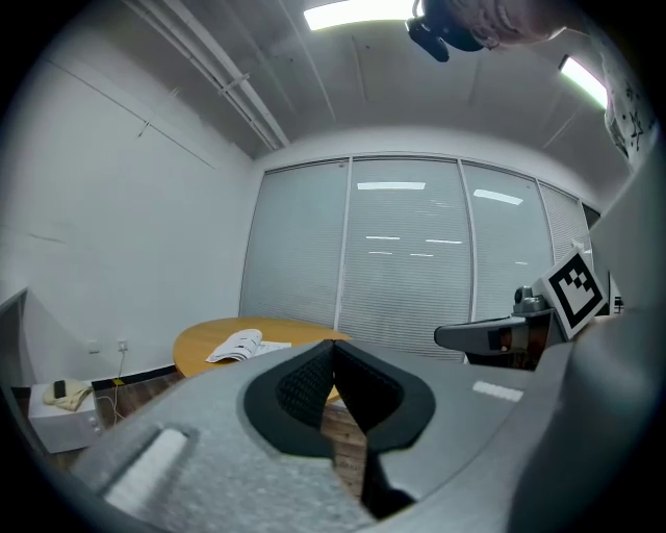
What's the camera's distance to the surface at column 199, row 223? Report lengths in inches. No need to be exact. 50 inches
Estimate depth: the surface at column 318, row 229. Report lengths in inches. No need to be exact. 57 inches
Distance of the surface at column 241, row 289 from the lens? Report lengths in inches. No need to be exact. 63 inches
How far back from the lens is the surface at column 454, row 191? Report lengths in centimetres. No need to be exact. 115 centimetres
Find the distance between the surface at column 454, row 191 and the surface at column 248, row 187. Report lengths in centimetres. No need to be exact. 235 centimetres
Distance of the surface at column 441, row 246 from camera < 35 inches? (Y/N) N
